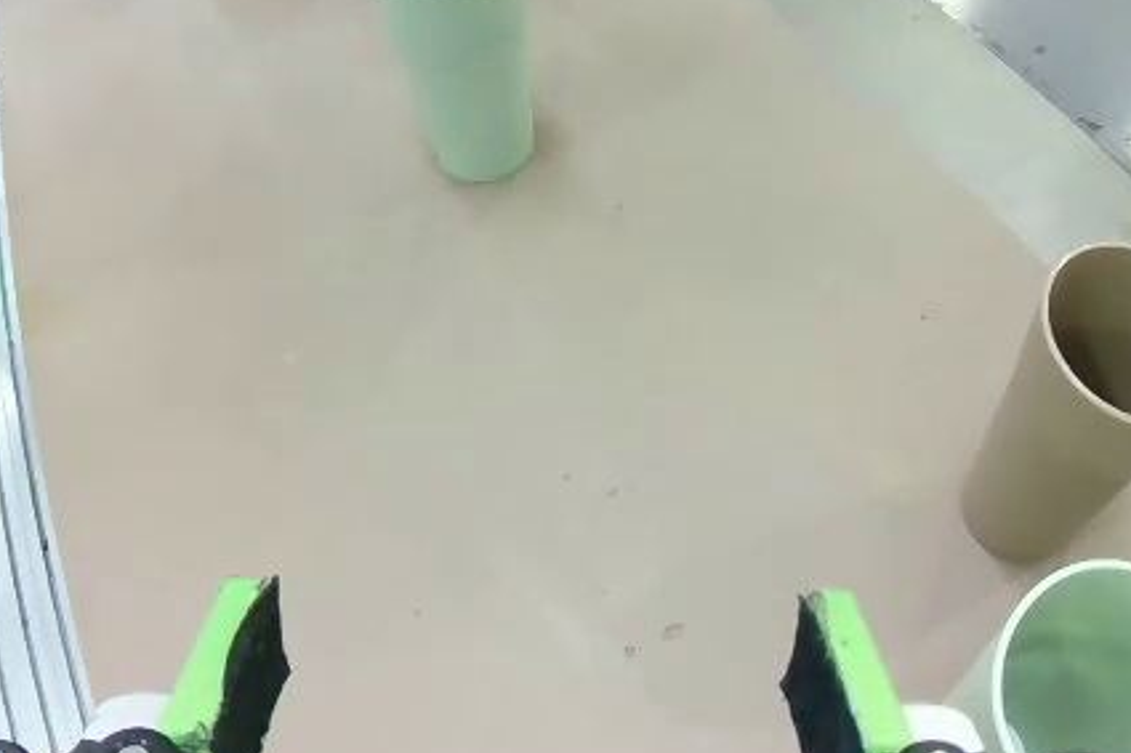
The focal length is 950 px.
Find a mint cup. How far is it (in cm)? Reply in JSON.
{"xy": [459, 19], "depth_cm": 50.5}
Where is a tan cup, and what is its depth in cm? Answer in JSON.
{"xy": [1121, 360], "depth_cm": 36.1}
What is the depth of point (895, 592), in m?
0.420
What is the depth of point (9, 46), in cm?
83.7
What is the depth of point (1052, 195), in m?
1.606
